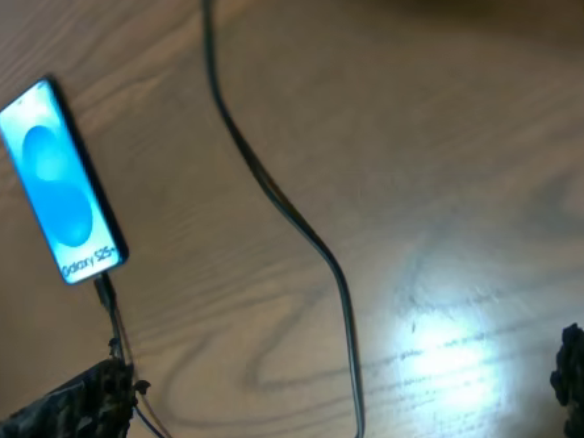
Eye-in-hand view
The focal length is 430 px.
**Question:** Quick one: depth of the phone at [38, 134] (mm)? Leave out the unit.
**Answer:** 338

**Question:** Before I go further, how long is the phone at [38, 134] (mm)? Leave out the unit.
**Answer:** 152

